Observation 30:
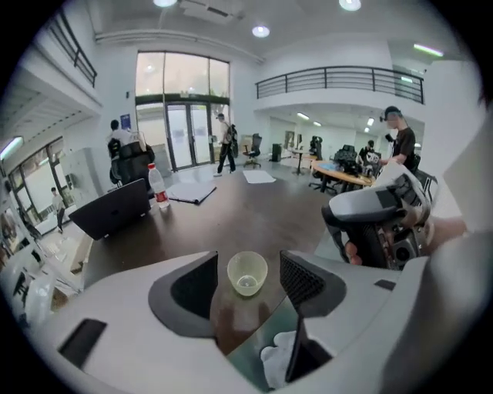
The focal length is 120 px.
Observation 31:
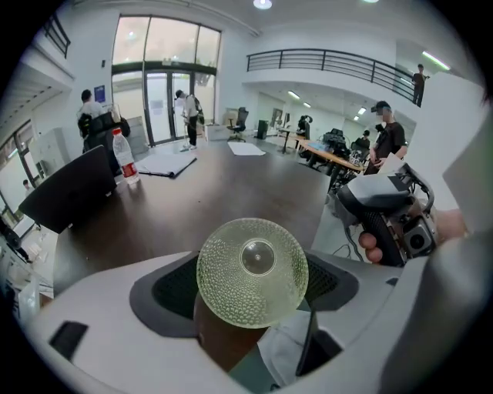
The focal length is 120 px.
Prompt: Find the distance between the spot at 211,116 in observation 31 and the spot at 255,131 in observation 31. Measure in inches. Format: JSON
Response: {"answer_in": 88}

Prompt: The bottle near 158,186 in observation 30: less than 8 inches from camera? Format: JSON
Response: {"answer": false}

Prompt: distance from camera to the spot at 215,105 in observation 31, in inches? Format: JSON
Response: {"answer_in": 141}

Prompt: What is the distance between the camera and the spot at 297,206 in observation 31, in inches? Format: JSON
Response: {"answer_in": 15}

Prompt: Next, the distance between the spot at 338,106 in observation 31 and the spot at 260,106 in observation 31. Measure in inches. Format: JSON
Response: {"answer_in": 133}

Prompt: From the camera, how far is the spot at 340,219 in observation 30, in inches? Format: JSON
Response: {"answer_in": 3}

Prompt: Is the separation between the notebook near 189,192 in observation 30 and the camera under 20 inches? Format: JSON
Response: {"answer": false}

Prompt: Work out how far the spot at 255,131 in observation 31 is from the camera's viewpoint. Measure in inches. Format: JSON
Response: {"answer_in": 207}

